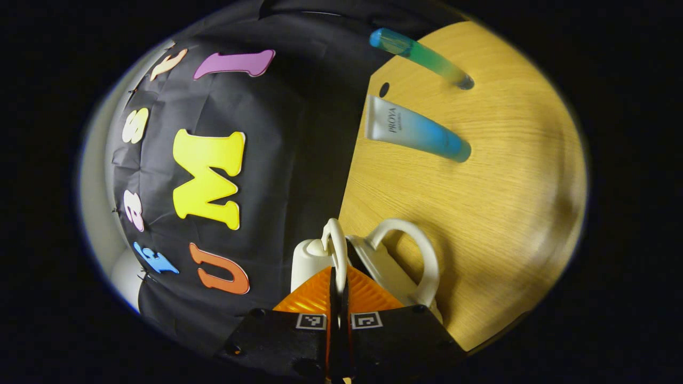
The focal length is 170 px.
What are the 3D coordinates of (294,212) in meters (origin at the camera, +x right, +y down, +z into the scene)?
(-0.142, 0.064, 0.511)

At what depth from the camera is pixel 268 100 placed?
395 mm

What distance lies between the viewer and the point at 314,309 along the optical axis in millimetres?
73

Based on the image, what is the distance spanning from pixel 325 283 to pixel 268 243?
496 mm

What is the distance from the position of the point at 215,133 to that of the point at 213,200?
0.820 feet

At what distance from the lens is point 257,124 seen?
412 mm

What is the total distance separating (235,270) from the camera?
52.9 centimetres

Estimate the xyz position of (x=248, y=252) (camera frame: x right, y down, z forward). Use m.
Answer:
(-0.334, 0.241, 0.520)

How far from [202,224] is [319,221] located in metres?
0.45

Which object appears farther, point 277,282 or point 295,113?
point 277,282

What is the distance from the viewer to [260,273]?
550 mm

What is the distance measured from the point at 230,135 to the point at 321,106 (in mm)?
290

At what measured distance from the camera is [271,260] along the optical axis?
543 mm

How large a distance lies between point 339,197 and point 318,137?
0.718 ft

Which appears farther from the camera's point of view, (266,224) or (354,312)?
(266,224)

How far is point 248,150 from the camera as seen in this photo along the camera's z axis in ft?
1.41

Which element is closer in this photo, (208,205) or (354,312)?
(354,312)

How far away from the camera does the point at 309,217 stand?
0.53 metres

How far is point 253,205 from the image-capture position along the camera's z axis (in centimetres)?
47.8

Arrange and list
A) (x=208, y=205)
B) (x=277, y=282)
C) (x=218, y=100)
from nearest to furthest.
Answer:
1. (x=218, y=100)
2. (x=208, y=205)
3. (x=277, y=282)

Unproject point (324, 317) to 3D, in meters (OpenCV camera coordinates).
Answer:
(-0.008, 0.070, 0.062)

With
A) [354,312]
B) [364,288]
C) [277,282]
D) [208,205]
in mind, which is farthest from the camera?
[277,282]

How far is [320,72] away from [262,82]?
18.2 centimetres
